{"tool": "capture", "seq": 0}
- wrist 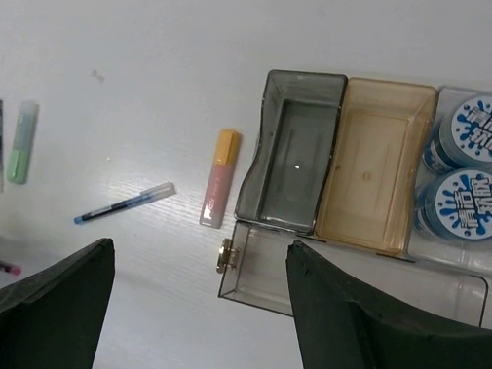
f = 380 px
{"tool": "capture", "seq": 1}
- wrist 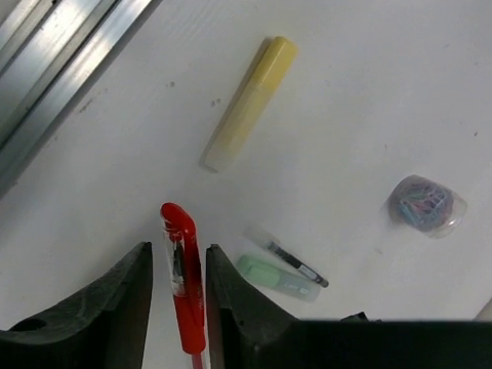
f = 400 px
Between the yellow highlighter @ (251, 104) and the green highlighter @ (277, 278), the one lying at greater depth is the green highlighter.
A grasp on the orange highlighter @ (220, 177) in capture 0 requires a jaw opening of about 2.7 centimetres.
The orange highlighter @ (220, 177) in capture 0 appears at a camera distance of 44.6 centimetres.
